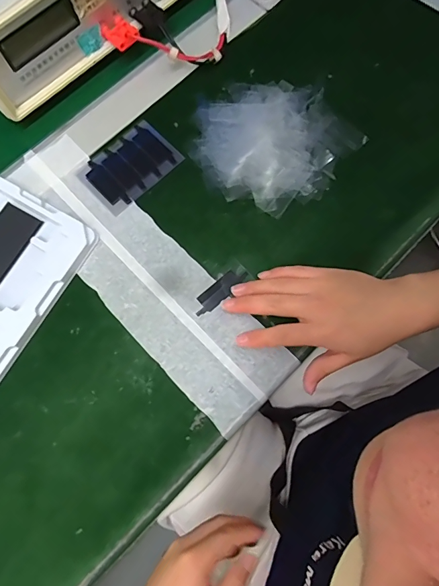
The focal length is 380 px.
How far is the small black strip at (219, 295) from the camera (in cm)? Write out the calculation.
Endpoints: (196, 314), (246, 271)
Physical span ≈ 6.2 cm
Apparent span = √((246 − 196)² + (314 − 271)²) = 66 px
Depth = focal length × physical span ÷ apparent span = 380 × 6.2 ÷ 66 = 35.7 cm
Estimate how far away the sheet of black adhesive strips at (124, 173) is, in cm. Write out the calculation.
Endpoints: (99, 198), (167, 140)
Physical span ≈ 9.2 cm
Apparent span = √((167 − 99)² + (198 − 140)²) = 89 px
Depth = focal length × physical span ÷ apparent span = 380 × 9.2 ÷ 89 = 39.3 cm
